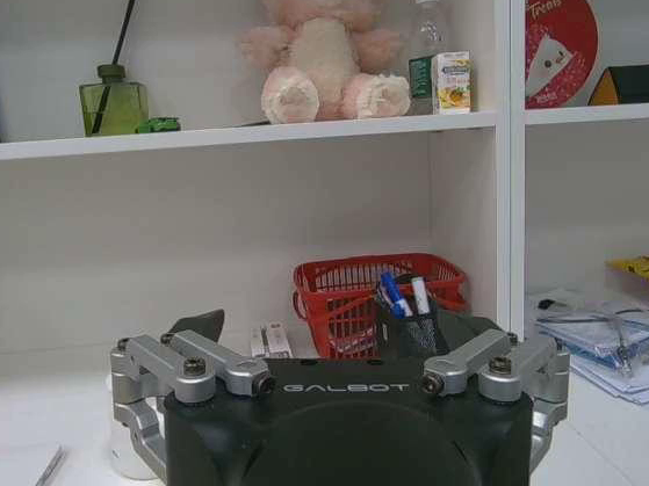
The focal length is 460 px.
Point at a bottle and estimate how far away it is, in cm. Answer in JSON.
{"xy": [428, 40], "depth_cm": 63.3}
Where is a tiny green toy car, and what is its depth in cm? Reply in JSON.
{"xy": [163, 123], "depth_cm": 59.5}
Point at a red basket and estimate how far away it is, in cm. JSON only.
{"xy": [333, 297], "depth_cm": 62.6}
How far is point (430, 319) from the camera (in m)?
0.56
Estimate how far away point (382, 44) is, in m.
0.67
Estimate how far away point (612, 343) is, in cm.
59.5
